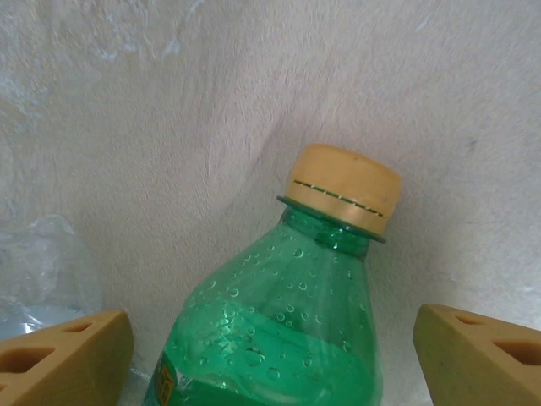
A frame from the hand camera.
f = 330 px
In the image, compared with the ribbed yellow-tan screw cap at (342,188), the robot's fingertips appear lower.
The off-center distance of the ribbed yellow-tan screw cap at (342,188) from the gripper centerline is 18 mm to the right.
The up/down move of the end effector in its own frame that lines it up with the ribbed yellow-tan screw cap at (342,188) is 39 mm up.
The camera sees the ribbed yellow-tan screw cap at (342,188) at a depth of 81 mm.
